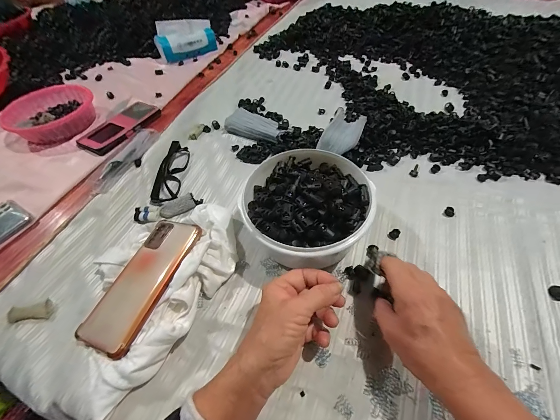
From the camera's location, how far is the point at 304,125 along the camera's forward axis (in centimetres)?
50.3

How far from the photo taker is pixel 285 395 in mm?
253

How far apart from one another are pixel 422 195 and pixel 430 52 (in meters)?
0.431

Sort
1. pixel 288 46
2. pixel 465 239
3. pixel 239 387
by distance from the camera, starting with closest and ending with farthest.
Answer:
pixel 239 387, pixel 465 239, pixel 288 46

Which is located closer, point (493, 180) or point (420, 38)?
point (493, 180)

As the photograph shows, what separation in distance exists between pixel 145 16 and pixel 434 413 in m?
1.195

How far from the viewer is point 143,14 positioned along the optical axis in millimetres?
858

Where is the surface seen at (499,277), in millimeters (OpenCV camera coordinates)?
(268, 82, 311)

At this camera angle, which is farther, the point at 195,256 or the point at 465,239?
the point at 465,239

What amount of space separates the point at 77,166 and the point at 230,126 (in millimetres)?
322

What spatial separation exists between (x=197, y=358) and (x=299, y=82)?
0.599 m

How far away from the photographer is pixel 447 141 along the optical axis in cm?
43.2

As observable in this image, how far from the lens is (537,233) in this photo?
335 mm

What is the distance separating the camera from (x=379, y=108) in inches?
18.86

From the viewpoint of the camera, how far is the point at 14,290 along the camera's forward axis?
33.6 centimetres

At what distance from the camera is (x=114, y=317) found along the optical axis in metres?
0.277

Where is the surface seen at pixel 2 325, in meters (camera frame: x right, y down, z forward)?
(-0.337, 0.140, 0.310)

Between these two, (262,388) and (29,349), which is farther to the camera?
(29,349)

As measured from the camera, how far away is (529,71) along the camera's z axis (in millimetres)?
503

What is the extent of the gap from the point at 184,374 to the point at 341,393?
16.1 centimetres

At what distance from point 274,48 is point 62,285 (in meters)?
0.740

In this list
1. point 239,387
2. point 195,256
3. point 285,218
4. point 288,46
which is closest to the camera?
point 239,387

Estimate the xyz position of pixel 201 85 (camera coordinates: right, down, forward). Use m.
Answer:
(-0.201, -0.319, 0.652)
